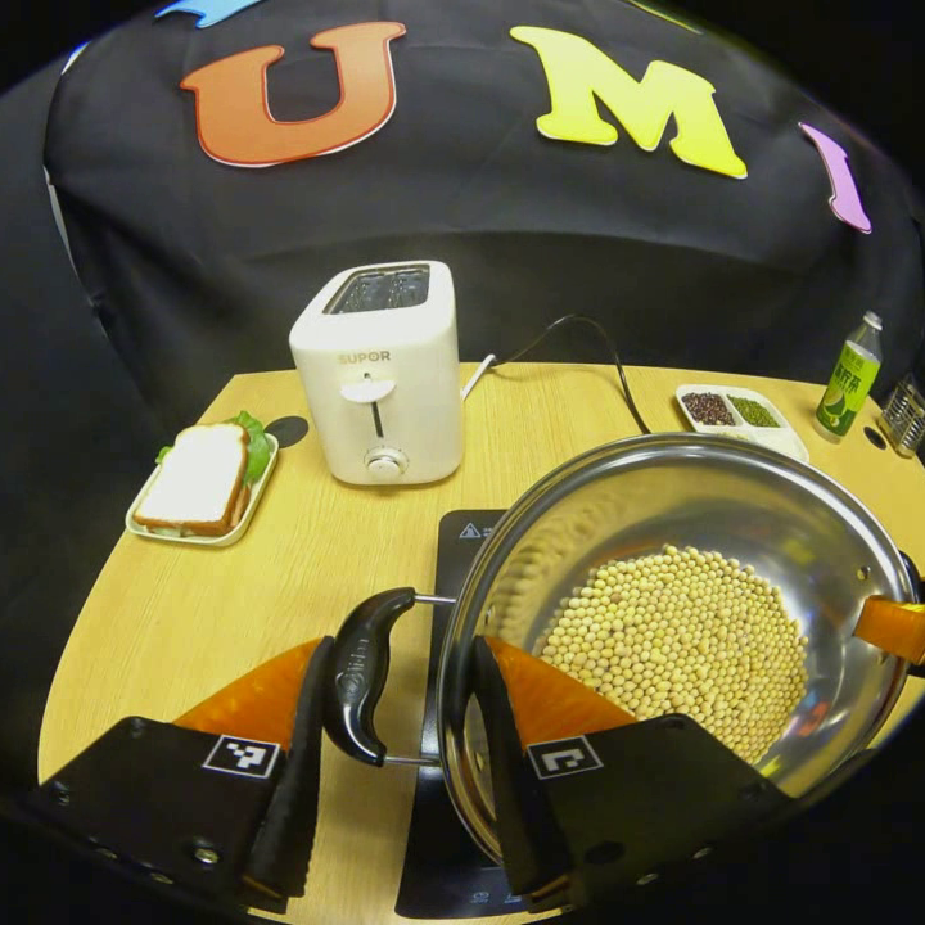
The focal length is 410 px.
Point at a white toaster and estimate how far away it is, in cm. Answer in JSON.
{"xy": [375, 332], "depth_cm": 26.0}
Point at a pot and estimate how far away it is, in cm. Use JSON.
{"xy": [684, 490], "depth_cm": 19.7}
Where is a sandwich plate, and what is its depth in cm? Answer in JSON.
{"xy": [188, 541], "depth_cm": 30.5}
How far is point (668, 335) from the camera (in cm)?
51.3
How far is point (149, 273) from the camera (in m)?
0.456
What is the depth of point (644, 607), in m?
0.190
